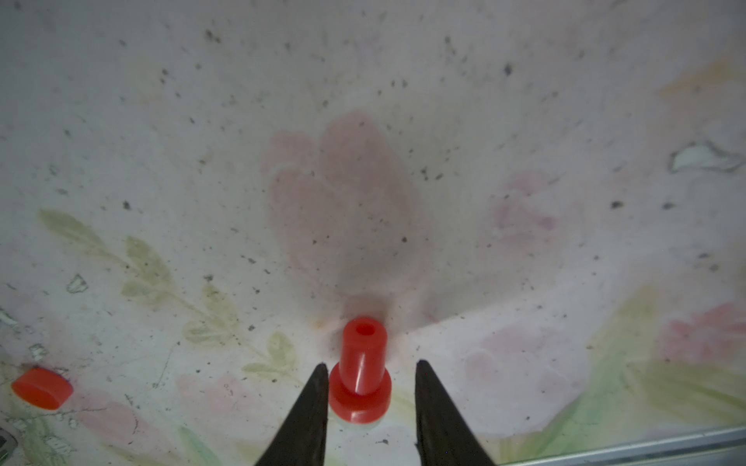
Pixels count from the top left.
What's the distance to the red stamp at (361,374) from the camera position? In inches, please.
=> 3.8 in.
